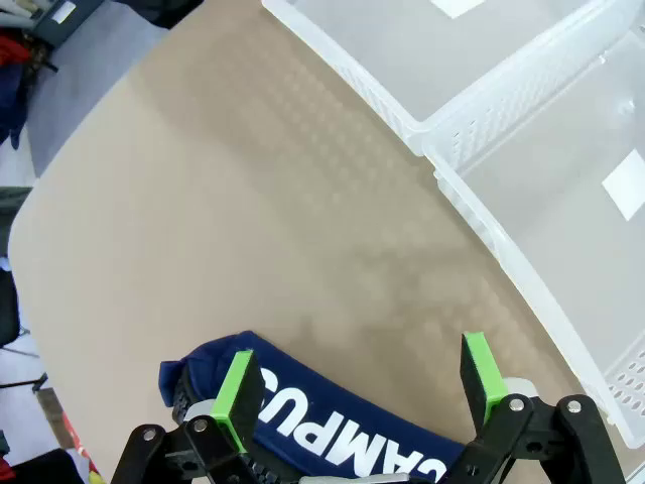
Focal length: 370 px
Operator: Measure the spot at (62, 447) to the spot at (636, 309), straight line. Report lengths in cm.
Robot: 191.4 centimetres
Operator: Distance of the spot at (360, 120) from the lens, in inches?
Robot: 10.2 inches
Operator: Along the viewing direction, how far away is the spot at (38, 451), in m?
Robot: 1.449 metres
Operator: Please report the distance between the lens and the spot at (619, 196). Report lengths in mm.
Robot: 207 millimetres
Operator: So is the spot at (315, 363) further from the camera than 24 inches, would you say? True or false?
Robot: false
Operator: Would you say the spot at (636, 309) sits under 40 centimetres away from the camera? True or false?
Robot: true
